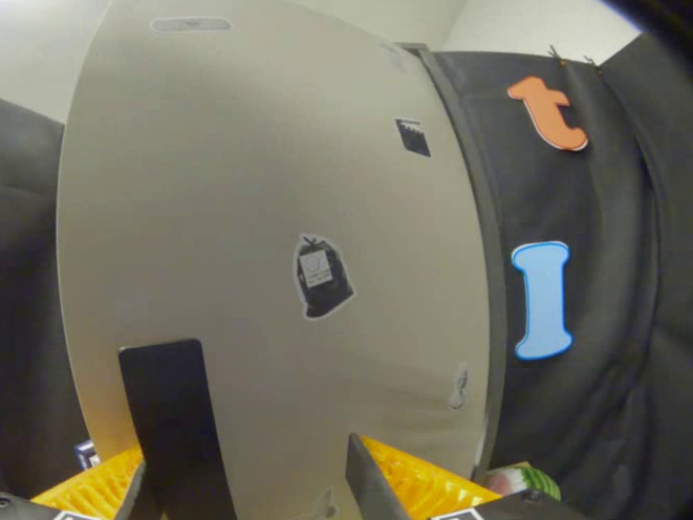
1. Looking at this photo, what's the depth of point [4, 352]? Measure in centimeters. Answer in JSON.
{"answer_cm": 54.7}
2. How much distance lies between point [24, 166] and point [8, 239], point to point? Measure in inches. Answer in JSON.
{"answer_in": 12.1}
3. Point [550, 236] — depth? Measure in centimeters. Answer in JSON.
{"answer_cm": 77.5}
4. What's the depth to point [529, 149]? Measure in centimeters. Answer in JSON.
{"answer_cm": 79.0}
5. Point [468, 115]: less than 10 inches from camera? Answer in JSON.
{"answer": false}
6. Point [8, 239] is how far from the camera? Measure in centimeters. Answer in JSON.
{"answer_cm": 64.0}
